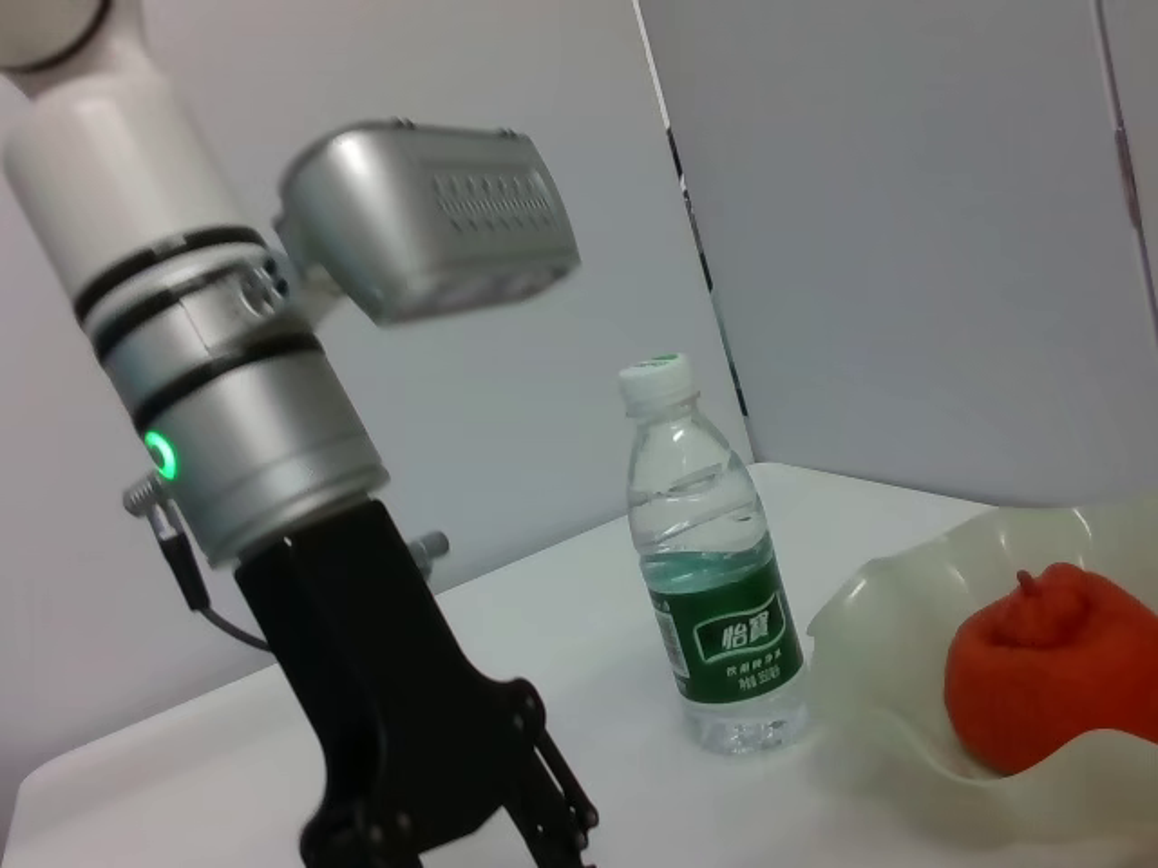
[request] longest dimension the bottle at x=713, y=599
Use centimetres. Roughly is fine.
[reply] 18
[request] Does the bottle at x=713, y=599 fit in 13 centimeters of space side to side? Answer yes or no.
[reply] Yes.
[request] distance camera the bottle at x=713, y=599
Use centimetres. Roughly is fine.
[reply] 47
